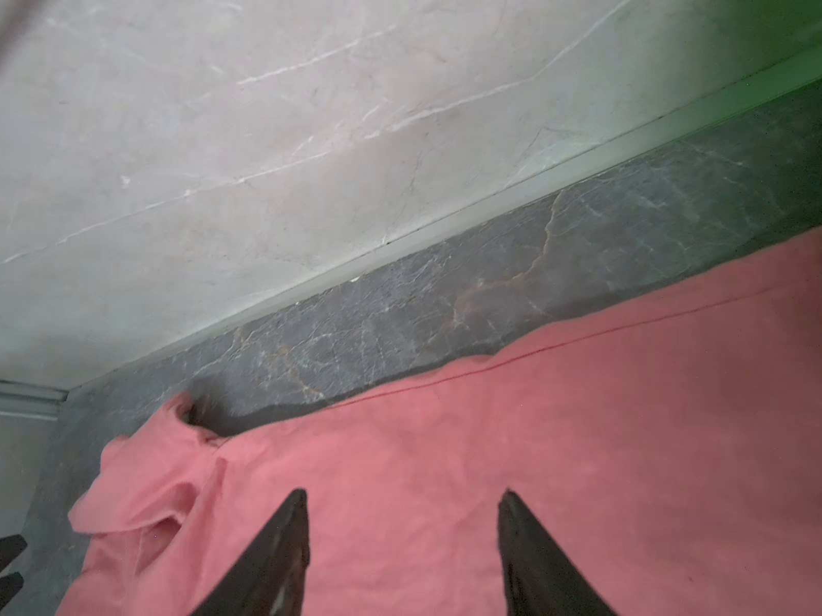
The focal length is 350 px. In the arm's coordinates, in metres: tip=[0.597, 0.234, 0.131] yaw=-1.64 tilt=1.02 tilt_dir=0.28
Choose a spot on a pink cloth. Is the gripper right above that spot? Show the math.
Pink cloth: at (669, 420)
Going straight down, the gripper lands at: (504, 497)
Gap right in the picture ≈ 0.082 m
Gap up in the picture ≈ 0.030 m
Picture right, in the arm's axes = (cos(yaw), sin(yaw)) = (cos(-1.64), sin(-1.64)) = (-0.069, -0.998)
Picture up, in the arm's axes = (-sin(yaw), cos(yaw)) = (0.998, -0.069)
Move = gap right · picture right + gap up · picture up = 0.082 · (-0.069, -0.998) + 0.030 · (0.998, -0.069) = (0.024, -0.084) m
Goal = tip + move = (0.597, 0.234) + (0.024, -0.084) = (0.621, 0.150) m
Length of the move = √(0.024² + (-0.084)²) = 0.087 m
Lined up (within 0.02 m)? 0.087 ≥ 0.02, so no
